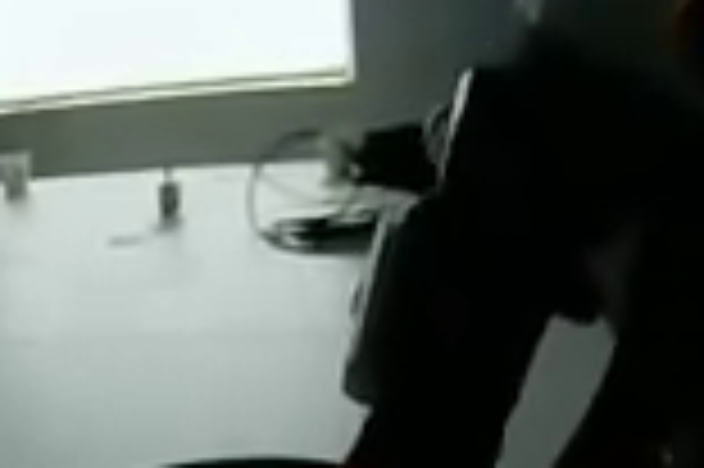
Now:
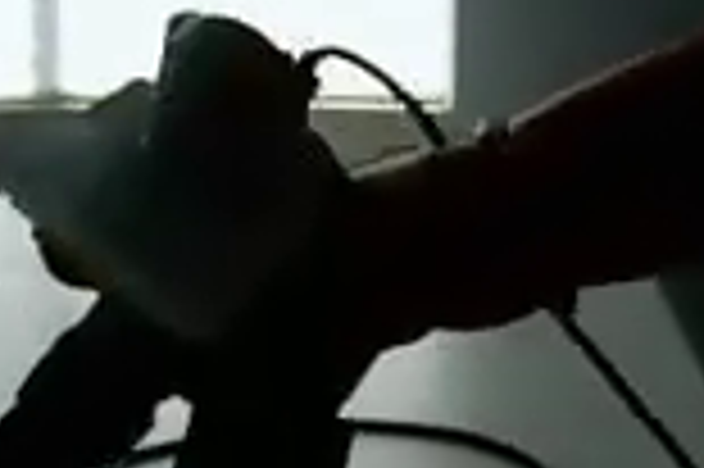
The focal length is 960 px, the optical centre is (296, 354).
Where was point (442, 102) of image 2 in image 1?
[344, 75]
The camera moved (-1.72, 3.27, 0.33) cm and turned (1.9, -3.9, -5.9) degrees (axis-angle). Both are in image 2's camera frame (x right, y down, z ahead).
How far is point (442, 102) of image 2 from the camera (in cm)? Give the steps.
Same point in image 1: (344, 75)
Lens distortion: too large to triangulate
Depth ≈ 237.5 cm
